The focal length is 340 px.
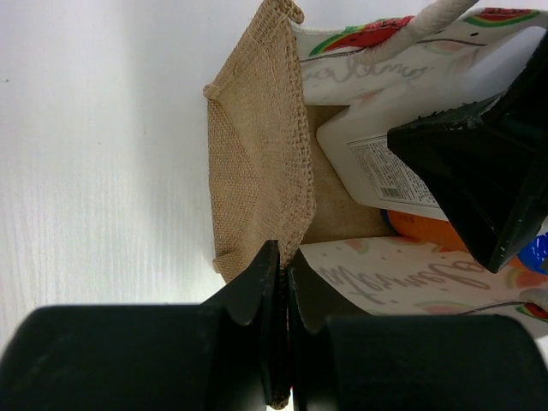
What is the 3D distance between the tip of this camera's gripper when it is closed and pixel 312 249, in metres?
0.10

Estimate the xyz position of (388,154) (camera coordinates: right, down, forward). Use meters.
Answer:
(0.062, -0.029, 0.188)

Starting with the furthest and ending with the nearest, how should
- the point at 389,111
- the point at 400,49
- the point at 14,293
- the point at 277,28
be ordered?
the point at 14,293, the point at 389,111, the point at 400,49, the point at 277,28

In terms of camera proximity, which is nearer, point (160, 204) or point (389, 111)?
point (389, 111)

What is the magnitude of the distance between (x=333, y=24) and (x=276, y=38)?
0.18m

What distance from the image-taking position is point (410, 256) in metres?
0.23

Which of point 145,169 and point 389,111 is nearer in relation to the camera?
point 389,111

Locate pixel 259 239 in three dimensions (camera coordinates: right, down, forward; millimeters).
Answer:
(-10, 17, 175)

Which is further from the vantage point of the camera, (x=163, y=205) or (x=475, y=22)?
(x=163, y=205)

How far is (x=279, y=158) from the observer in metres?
0.13

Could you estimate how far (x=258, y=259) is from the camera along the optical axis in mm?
120

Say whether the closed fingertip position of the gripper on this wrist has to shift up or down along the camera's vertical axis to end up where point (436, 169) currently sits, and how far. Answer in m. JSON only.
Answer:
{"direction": "up", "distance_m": 0.035}

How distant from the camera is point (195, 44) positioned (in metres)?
0.24

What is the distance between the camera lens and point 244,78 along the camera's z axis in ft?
0.50

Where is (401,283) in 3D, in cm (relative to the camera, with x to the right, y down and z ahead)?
(7.3, 4.6, 19.7)

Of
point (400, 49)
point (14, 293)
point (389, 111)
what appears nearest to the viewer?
point (400, 49)

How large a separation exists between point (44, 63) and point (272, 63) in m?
0.18

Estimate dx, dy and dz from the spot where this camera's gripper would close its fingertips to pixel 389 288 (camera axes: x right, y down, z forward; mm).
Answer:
(63, 28, 44)

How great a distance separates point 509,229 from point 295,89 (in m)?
0.09

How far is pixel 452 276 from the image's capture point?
0.20 metres

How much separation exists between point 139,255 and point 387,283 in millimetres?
170

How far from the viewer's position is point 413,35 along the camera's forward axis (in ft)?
0.40

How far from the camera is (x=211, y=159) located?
9.41 inches

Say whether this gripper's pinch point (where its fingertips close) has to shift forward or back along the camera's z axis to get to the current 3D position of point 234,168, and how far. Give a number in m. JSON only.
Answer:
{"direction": "forward", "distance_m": 0.062}

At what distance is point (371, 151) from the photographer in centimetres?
20.1

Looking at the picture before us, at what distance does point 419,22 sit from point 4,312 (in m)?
0.28

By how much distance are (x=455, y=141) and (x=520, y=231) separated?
3.9cm
